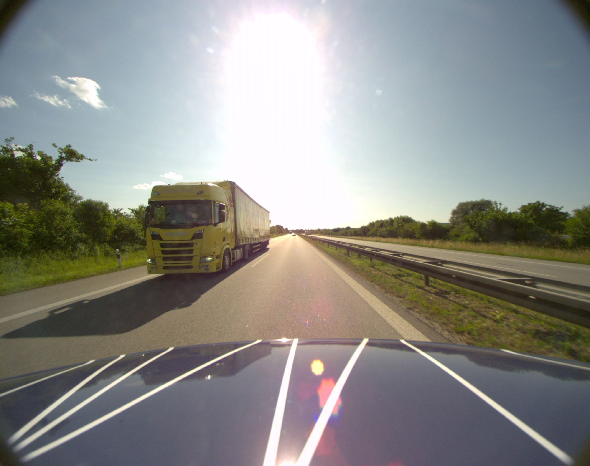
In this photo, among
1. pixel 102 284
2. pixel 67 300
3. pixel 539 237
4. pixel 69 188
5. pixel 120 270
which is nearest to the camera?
pixel 67 300

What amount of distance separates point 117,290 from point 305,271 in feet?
21.4

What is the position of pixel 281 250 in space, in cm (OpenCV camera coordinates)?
(-142, 141, 1972)

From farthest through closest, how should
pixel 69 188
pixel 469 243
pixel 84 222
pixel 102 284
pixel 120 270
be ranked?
pixel 469 243
pixel 69 188
pixel 84 222
pixel 120 270
pixel 102 284

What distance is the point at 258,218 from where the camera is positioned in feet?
53.1

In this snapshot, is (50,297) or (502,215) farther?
(502,215)

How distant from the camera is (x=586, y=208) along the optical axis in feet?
60.7

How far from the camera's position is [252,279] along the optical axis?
7.54 meters

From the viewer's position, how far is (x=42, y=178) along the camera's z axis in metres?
13.6

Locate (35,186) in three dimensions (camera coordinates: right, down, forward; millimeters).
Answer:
(-15853, -2987, 12620)

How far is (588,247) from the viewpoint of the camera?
17.7 m

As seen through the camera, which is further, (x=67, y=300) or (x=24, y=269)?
(x=24, y=269)

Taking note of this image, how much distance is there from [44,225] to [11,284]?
471 cm

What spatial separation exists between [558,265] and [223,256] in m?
17.4

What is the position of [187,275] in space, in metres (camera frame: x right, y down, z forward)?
(-3.78, 1.40, 7.22)

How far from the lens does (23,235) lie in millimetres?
9565

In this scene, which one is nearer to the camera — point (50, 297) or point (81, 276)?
point (50, 297)

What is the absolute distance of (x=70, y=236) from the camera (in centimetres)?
1156

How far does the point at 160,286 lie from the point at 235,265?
141 inches

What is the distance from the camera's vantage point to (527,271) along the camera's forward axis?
8735mm

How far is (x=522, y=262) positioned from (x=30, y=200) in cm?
2947

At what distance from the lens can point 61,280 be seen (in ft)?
25.3

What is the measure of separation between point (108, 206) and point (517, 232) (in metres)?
39.3
